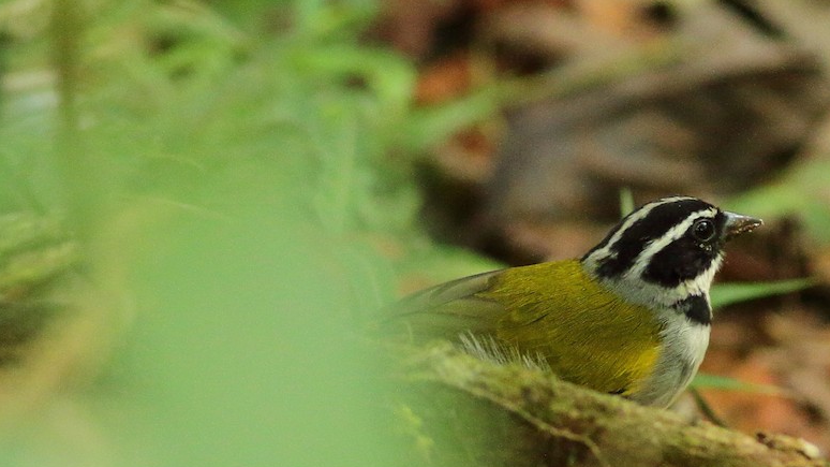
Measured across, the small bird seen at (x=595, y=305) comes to 6 centimeters.
